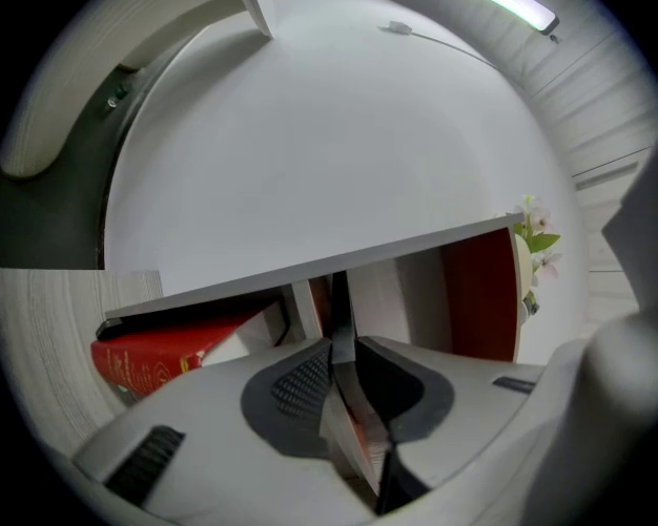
For the log: distance between pixel (410, 337) and pixel (449, 279) (cm)? Tell me briefly. -> Somewhere around 11.2 cm.
Let me know the depth of pixel (376, 287). [cm] Tell me briefly. -> Depth: 22.3 cm.
How far into the scene is pixel (437, 358), counting from the camera (cm)? Answer in a sentence. -> Pixel (437, 358) sits about 6.0 cm away.
Depth to pixel (410, 337), please. [cm] Answer in a sentence. -> Its depth is about 22.0 cm.
Is pixel (449, 279) located more distant from the camera compared to pixel (356, 253)? -> Yes.
please estimate depth for pixel (436, 311)
[cm] Tell me briefly. -> 22.0 cm or so.
At what distance from the camera does pixel (403, 291) appear (cm)? Answer in a sentence. -> Pixel (403, 291) sits about 22.2 cm away.
Estimate the real-world distance between pixel (356, 253) and pixel (436, 311). [cm] Tell me briefly. -> 21.3 cm or so.
